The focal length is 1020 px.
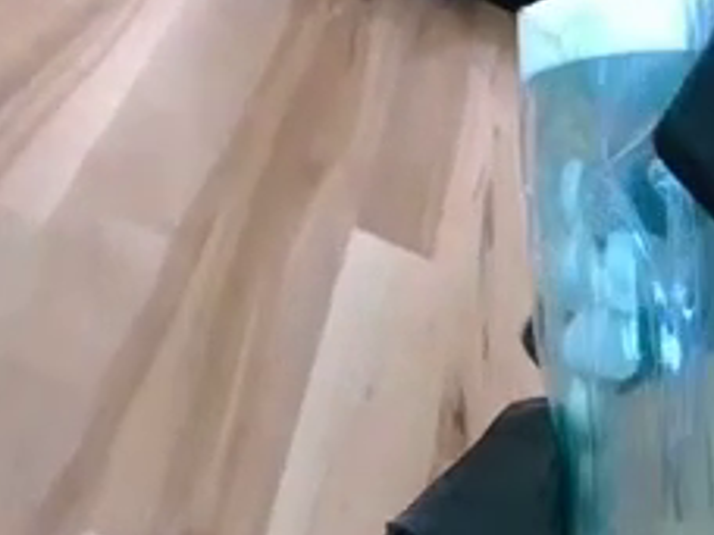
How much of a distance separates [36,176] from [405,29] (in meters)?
0.195

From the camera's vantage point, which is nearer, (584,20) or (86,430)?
(584,20)

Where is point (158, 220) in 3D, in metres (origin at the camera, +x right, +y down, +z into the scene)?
(-0.060, -0.015, 0.340)

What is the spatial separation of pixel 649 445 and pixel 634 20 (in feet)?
0.131

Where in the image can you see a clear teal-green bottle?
[659,336]

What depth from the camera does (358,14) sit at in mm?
461

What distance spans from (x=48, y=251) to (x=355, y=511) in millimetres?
115

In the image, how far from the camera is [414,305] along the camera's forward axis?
360mm

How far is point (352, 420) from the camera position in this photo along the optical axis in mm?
317

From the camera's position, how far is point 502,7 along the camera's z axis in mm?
517

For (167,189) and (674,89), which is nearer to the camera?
(674,89)

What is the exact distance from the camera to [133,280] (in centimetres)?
32.2

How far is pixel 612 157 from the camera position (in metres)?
0.094

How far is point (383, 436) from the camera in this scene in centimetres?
31.8

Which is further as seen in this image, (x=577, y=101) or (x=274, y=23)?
(x=274, y=23)

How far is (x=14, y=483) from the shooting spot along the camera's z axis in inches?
10.56

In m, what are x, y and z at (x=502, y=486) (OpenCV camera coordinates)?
(0.012, 0.018, 0.082)
